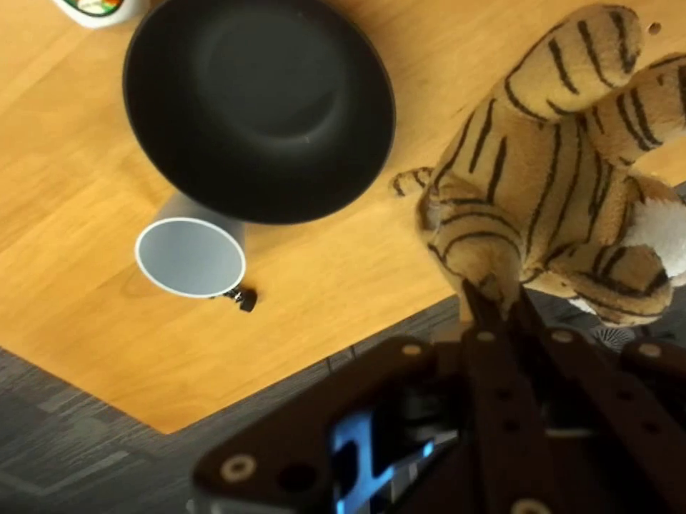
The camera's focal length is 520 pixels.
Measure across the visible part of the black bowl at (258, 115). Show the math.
Physical span: about 17.2 cm
Edges: (126, 112), (394, 112)
Span in the image = 394 - 126 = 268 px
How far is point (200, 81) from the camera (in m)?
0.38
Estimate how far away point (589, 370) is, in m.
0.11
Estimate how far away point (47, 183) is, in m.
0.44
